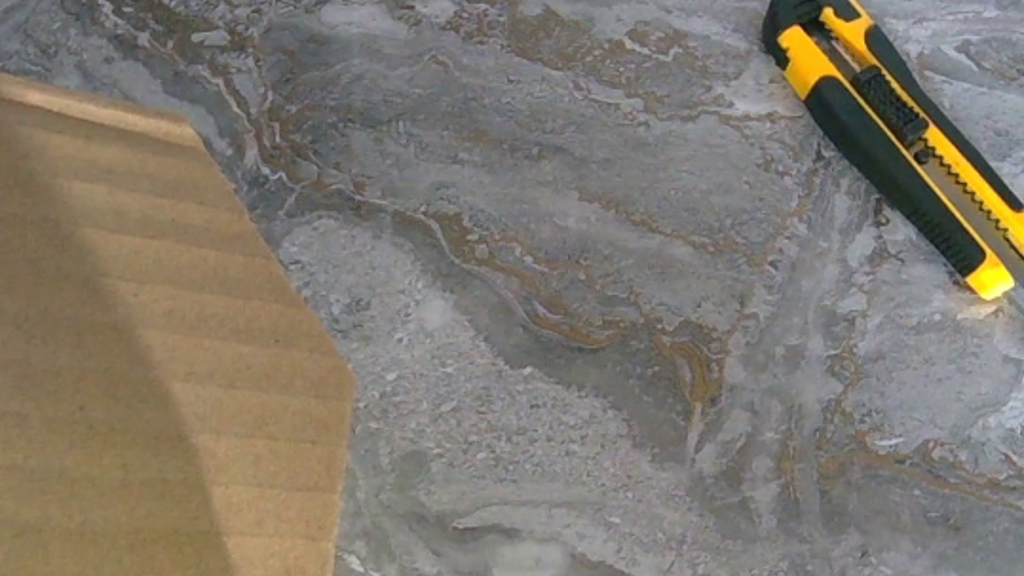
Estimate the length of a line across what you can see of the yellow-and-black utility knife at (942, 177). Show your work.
Physical size: about 3.3 cm
Edge pixels: (900, 212), (976, 151)
Apparent size = sqrt((976 - 900)^2 + (212 - 151)^2) = 97 px
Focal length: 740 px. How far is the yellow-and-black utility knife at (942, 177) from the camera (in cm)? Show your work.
Distance = focal length * physical size / apparent size = 740 * 3.3 / 97 = 25.2 cm
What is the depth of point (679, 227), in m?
0.271
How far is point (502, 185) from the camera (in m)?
0.279
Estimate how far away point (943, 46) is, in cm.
29.1
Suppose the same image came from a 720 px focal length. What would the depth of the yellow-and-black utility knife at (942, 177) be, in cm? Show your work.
Distance = focal length * physical size / apparent size = 720 * 3.3 / 97 = 24.5 cm
